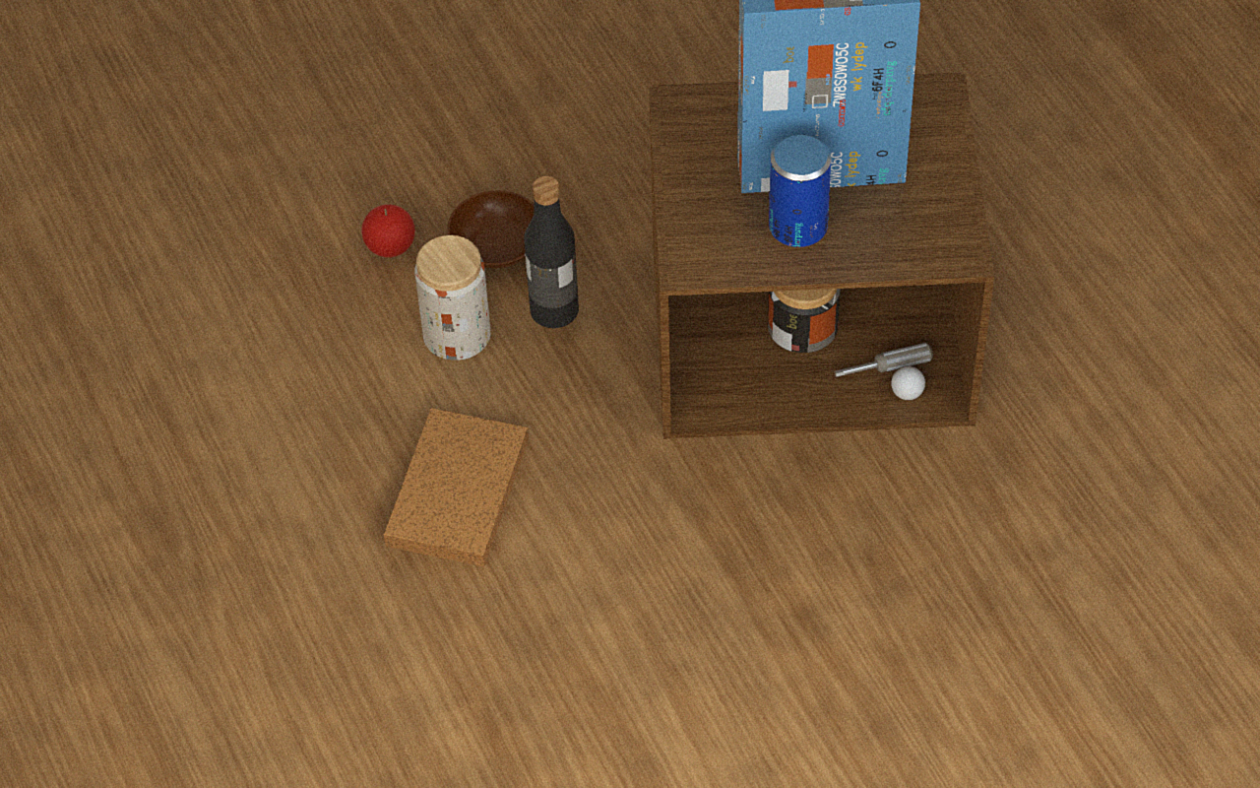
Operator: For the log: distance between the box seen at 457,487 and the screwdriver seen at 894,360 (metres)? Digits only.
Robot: 0.54
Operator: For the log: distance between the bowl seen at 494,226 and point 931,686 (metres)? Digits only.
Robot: 0.84
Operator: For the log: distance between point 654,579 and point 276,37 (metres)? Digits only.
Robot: 0.99
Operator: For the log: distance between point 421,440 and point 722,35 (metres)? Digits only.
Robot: 0.76
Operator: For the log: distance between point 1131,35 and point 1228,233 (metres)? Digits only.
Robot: 0.35
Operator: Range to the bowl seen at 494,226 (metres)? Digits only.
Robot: 3.59
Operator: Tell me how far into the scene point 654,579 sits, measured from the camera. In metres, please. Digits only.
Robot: 3.28
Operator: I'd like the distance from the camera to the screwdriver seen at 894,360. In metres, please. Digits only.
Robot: 3.42
